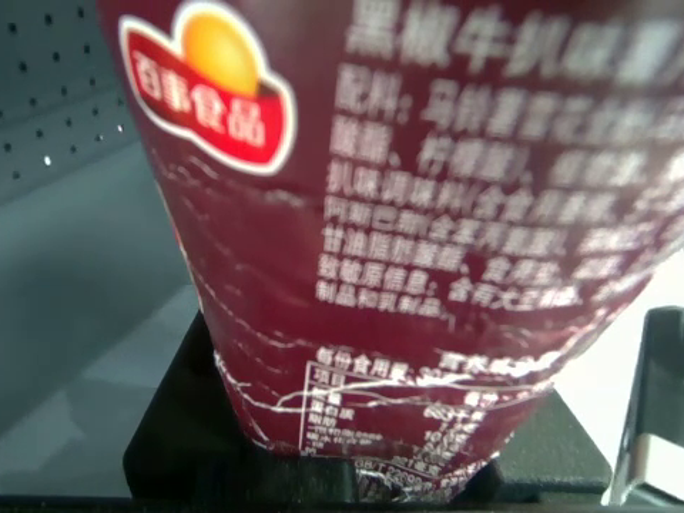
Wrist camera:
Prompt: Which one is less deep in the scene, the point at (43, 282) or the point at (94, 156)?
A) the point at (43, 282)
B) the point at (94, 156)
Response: A

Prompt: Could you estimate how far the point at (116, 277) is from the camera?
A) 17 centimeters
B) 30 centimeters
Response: B

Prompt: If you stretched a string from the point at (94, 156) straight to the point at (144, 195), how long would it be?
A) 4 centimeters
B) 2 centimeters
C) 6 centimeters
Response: C

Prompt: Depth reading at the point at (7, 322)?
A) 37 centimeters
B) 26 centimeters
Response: B

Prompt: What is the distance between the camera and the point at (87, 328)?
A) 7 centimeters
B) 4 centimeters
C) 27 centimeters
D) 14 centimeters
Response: C

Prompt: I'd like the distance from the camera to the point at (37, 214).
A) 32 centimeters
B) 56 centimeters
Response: A

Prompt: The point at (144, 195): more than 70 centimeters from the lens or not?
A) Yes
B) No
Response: B

